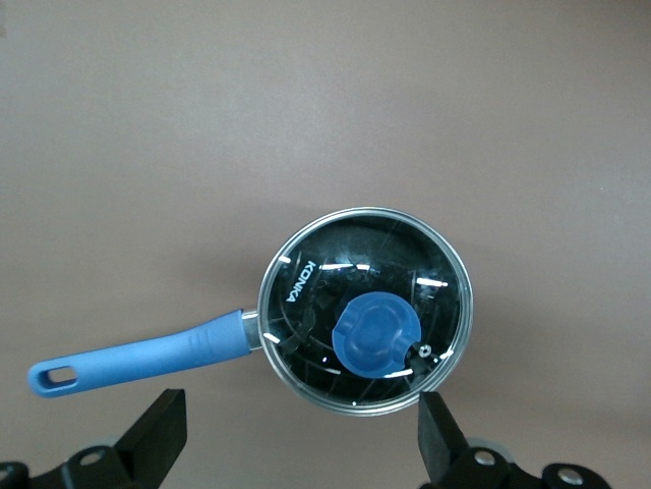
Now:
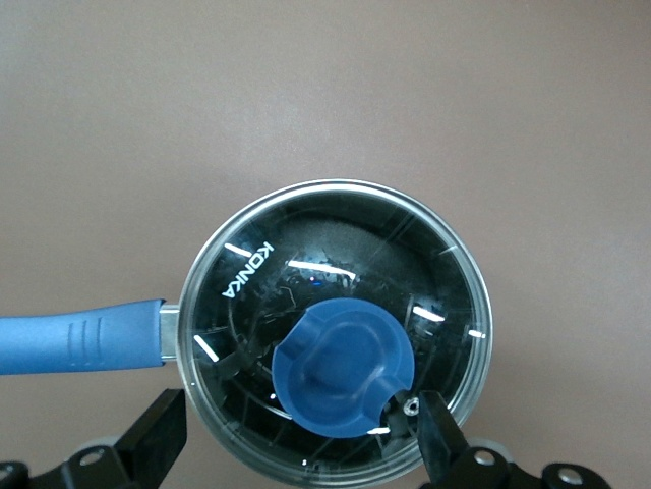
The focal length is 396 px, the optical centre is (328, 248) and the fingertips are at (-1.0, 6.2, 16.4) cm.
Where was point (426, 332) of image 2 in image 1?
[429, 297]
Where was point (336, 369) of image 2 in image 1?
[372, 336]
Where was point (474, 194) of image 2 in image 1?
[450, 185]
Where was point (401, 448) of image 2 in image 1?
[422, 381]
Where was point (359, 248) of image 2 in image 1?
[371, 247]
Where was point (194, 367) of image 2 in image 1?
[274, 349]
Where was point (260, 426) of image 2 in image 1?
[318, 382]
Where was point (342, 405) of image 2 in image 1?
[379, 358]
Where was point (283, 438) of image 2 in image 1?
[335, 389]
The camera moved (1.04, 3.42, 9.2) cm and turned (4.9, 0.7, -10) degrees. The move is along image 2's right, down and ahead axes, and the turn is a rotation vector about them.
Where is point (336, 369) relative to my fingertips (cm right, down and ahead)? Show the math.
Same point in image 1: (372, 336)
Lens distortion: small
Corrected for the turn = (372, 336) rotated by (-4.9, -0.7, 10) degrees = (349, 378)
Parallax in x = 349 − 336 = 13 px
Pixels from centre = 349 − 328 = 21 px
Depth = (focal length × move right − pixels from centre × move ahead) ÷ parallax = (396 × 1.04 − 21 × 9.2) ÷ 13 = (411.84 − 193.2) ÷ 13 = 218.64 ÷ 13 = 16.8 cm
Right of the camera = (x − centre x) × depth ÷ focal length = (336 − 328) × 16.8 ÷ 396 = 0.3 cm
Down from the camera = (y − centre y) × depth ÷ focal length = (369 − 248) × 16.8 ÷ 396 = 5.1 cm
Offset = (right, down, depth) − fingertips = (0.3, 5.1, 16.8) − (-1.0, 6.2, 16.4) = (1.3, -1.1, 0.4) cm
Between the fingers? maybe
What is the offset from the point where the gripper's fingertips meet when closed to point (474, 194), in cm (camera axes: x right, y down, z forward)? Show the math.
Same point in image 1: (450, 185)
Lens distortion: small
Corrected for the turn = (450, 185) rotated by (-4.9, -0.7, 10) degrees = (450, 241)
Parallax in y = 241 − 194 = 47 px
Pixels from centre = 241 − 248 = -7 px
Depth = (focal length × move down − pixels from centre × move ahead) ÷ parallax = (396 × 3.42 − (-7) × 9.2) ÷ 47 = (1354.32 − (-64.4)) ÷ 47 = 1418.72 ÷ 47 = 30.2 cm
Right of the camera = (x − centre x) × depth ÷ focal length = (474 − 328) × 30.2 ÷ 396 = 11.1 cm
Down from the camera = (y − centre y) × depth ÷ focal length = (194 − 248) × 30.2 ÷ 396 = -4.1 cm
Offset = (right, down, depth) − fingertips = (11.1, -4.1, 30.2) − (-1.0, 6.2, 16.4) = (12.1, -10.3, 13.8) cm
Between the fingers? no
